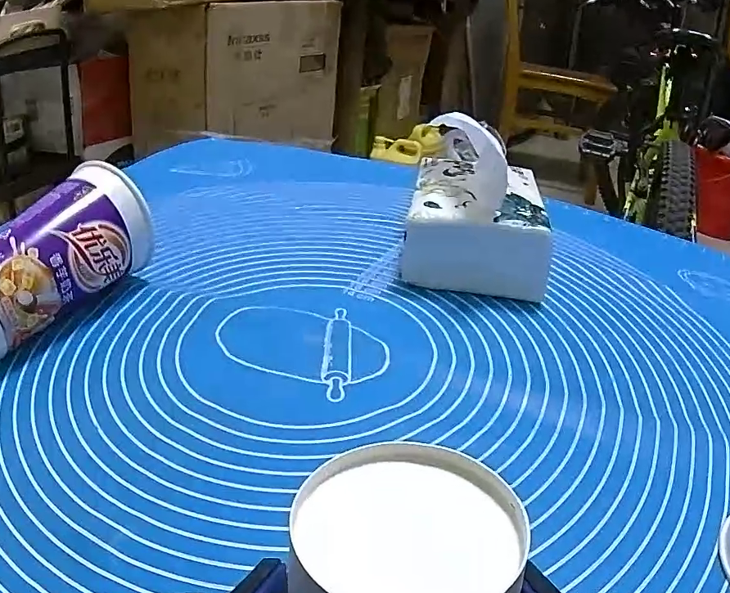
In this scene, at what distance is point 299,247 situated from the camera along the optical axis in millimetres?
428

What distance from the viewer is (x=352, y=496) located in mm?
117

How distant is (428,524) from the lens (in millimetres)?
111

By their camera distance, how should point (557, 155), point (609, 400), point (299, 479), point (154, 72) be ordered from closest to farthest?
point (299, 479)
point (609, 400)
point (154, 72)
point (557, 155)

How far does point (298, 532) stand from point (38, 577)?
137 mm

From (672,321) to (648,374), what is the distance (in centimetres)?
8.0

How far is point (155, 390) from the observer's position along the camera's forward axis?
279 millimetres

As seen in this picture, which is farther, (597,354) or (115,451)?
(597,354)

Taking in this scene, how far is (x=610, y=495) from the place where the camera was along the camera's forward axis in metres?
0.229

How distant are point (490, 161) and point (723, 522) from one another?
232 millimetres

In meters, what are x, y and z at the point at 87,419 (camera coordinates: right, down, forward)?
(-0.128, 0.051, 0.257)

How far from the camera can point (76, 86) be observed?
1.085m

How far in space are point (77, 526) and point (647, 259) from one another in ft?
1.449

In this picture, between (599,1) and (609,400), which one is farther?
(599,1)

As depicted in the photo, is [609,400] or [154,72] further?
[154,72]

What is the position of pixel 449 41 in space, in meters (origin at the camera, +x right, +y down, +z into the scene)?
(0.253, -0.831, 1.833)

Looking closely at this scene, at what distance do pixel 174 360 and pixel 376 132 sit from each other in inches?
55.60

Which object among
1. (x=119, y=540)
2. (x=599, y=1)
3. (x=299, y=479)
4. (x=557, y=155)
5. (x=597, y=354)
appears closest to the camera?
(x=119, y=540)

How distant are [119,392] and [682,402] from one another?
0.949 feet

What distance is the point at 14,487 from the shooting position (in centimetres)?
21.7

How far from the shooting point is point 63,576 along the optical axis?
0.181 m

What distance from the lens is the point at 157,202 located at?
0.504 meters

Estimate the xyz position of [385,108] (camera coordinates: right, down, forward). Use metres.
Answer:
(0.051, -0.526, 1.642)
